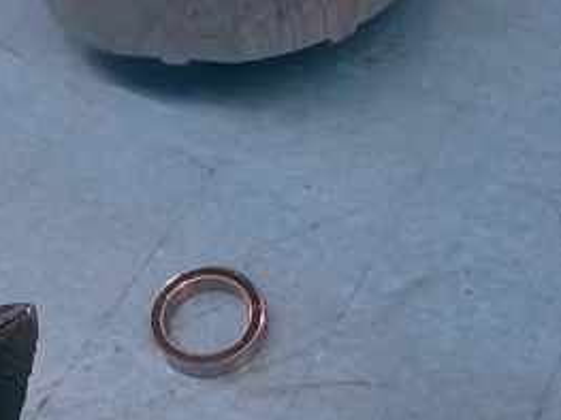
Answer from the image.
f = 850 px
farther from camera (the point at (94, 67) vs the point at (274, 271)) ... the point at (94, 67)
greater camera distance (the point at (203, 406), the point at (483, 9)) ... the point at (483, 9)
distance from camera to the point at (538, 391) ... 14.2 centimetres
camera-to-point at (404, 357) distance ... 14.8 centimetres
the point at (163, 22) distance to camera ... 17.5 centimetres
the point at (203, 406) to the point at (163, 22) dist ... 8.0 centimetres
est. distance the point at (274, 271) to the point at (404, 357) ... 2.9 centimetres
